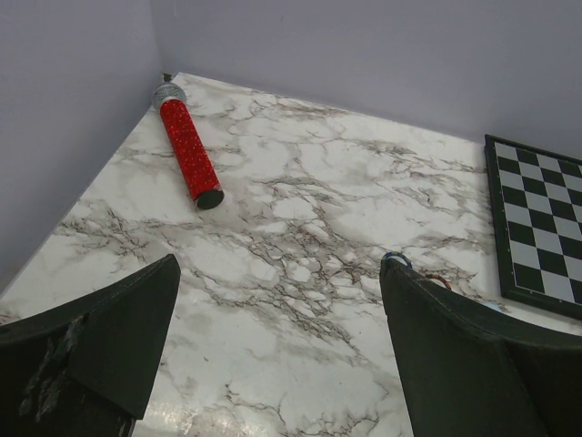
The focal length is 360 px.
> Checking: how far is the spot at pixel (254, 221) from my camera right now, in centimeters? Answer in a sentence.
The camera is 45.8 centimetres from the spot at pixel (254, 221).
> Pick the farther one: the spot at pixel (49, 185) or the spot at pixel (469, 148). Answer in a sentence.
The farther one is the spot at pixel (469, 148).
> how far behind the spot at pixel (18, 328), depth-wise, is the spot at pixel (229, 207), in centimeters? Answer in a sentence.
I'd say 38.8 centimetres.
